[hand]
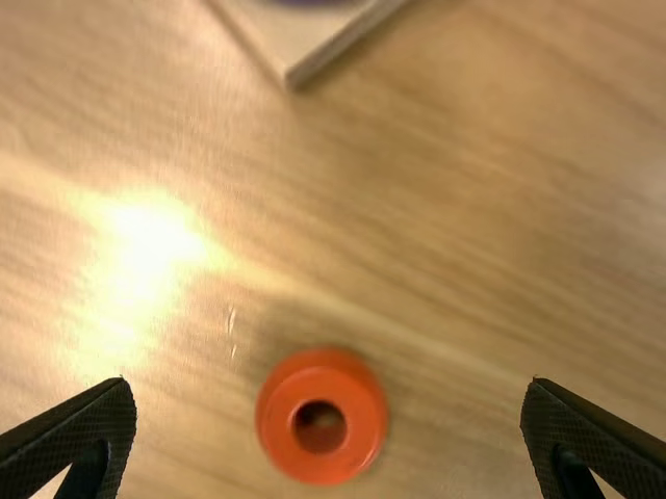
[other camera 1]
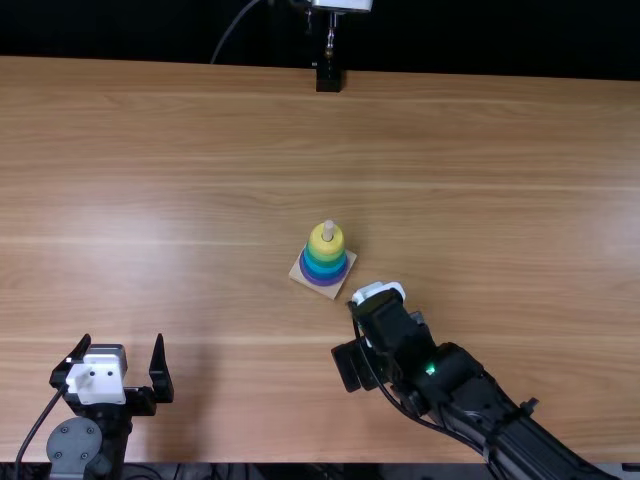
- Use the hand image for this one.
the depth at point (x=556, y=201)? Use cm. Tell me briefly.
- Point (x=556, y=201) appears at a camera distance of 14.5 cm.
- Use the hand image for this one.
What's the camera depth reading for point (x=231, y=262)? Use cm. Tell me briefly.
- Relative to the camera, point (x=231, y=262) sits at a depth of 14.6 cm.
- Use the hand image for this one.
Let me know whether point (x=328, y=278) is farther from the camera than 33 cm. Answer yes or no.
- No.
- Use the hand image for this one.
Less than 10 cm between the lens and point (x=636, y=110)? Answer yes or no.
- No.
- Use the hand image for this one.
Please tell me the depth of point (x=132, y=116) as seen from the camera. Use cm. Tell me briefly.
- Point (x=132, y=116) sits 14.6 cm from the camera.
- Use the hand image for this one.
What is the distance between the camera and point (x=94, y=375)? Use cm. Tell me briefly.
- In camera coordinates, point (x=94, y=375) has a depth of 14.7 cm.
